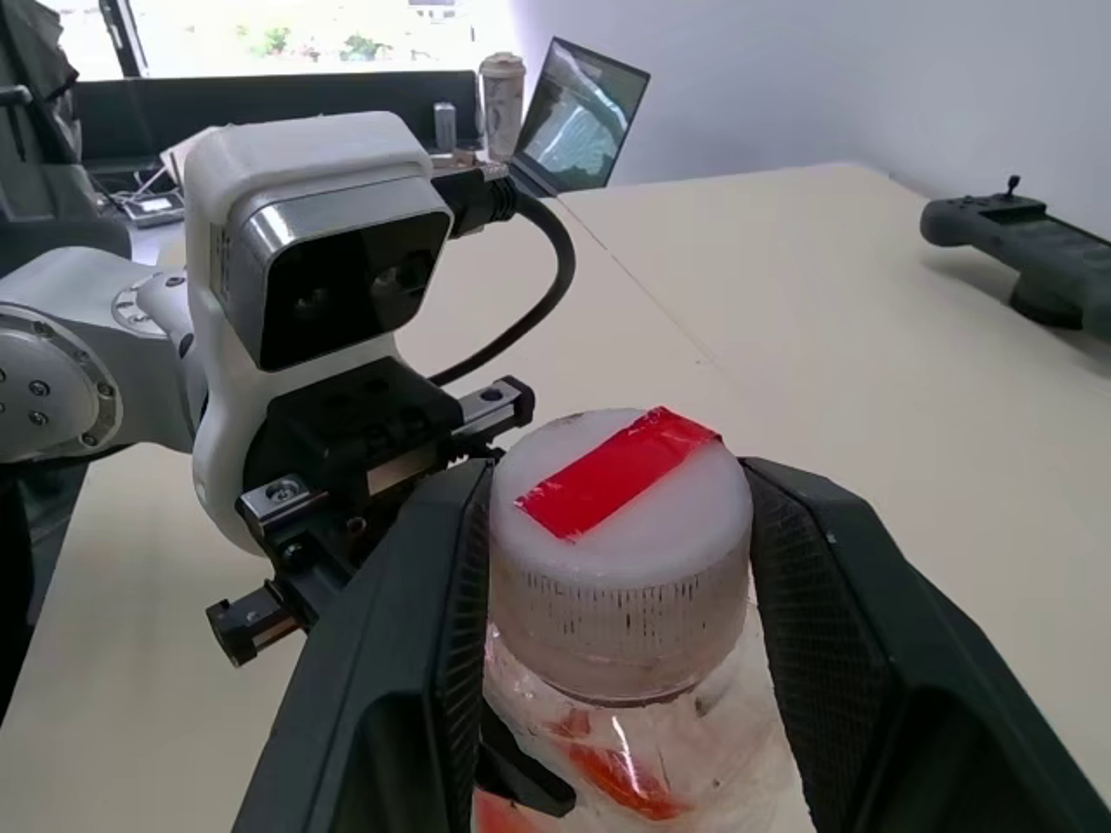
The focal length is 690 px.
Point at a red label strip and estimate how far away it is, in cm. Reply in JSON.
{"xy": [584, 493], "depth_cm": 9.4}
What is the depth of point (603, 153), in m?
0.98
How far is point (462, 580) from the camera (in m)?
0.07
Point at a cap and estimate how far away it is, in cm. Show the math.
Location: (622, 611)
Edge pixels: (492, 555), (748, 558)
Size in pixels = sqrt((748 - 492)^2 + (558 - 555)^2) = 256 px
True size: about 3.4 cm
Depth = focal length * true size / size in pixels = 690 * 3.4 / 256 = 9.2 cm
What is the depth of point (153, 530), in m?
0.34
